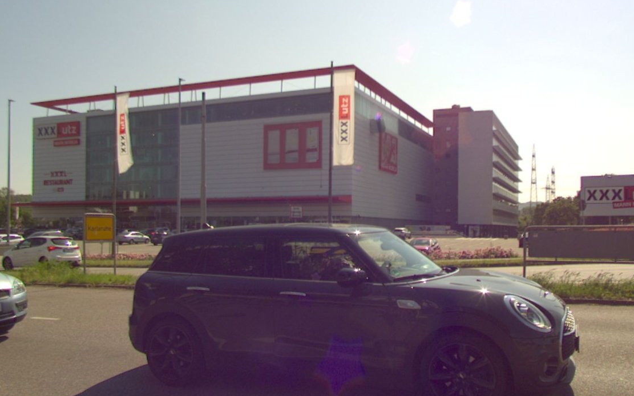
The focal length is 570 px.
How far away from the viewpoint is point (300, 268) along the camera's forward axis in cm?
509

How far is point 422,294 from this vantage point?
4.26 metres

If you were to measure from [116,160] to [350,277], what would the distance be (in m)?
36.0

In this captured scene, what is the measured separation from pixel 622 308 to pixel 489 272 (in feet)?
19.6

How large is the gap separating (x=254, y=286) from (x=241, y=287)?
0.69 ft

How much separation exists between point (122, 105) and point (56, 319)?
3088 centimetres

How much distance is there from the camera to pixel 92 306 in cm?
1081

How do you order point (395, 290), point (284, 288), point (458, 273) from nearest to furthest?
point (395, 290) < point (284, 288) < point (458, 273)

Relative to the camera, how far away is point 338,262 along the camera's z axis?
5.71m

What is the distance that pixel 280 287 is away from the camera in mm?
4753

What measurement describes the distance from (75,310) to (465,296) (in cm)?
853

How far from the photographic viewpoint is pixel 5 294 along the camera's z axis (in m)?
7.54

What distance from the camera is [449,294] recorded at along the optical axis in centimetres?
419

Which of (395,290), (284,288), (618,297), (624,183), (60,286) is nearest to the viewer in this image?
(395,290)

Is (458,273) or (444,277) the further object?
(458,273)

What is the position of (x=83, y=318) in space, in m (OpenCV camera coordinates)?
(-4.00, 2.02, 9.79)

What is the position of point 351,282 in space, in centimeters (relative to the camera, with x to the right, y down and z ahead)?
(30, 71, 493)

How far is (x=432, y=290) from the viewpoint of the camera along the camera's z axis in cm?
426

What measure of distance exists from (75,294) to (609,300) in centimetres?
1122

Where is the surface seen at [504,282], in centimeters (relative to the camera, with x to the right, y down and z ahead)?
(152, 67, 457)

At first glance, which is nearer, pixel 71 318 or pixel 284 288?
pixel 284 288

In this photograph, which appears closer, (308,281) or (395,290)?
(395,290)

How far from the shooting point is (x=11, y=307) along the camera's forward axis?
7405 mm
